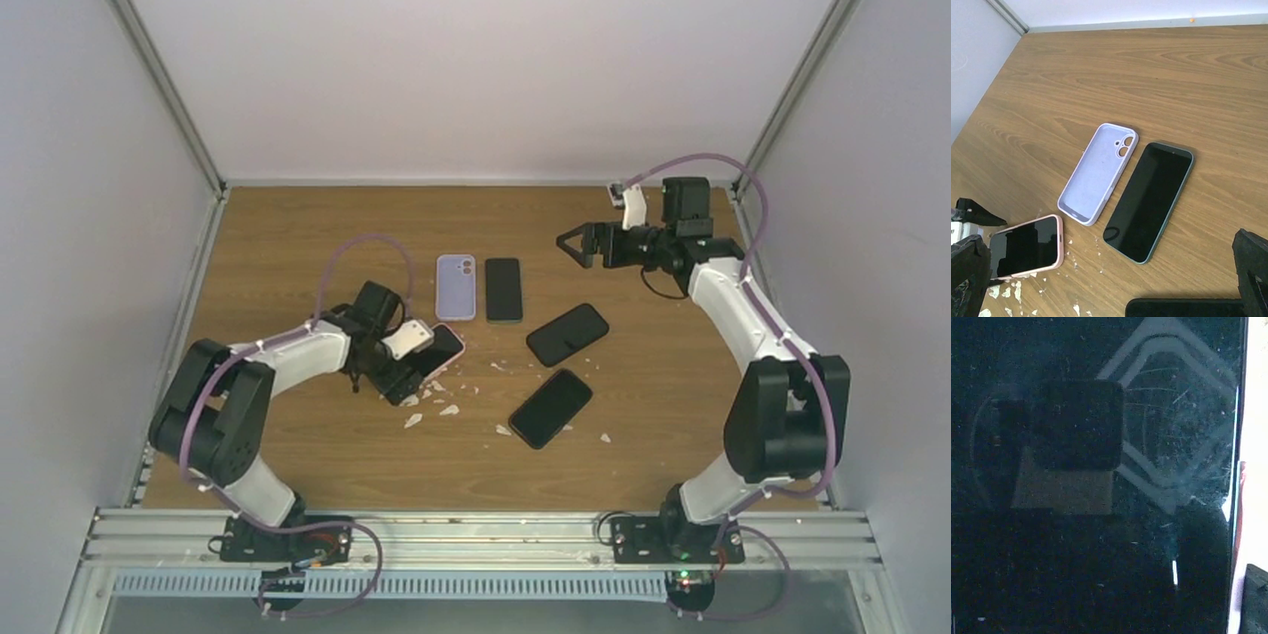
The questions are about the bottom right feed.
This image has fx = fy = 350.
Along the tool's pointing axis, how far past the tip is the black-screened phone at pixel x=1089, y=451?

0.9 cm

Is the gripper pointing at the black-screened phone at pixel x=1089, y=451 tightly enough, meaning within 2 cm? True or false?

False

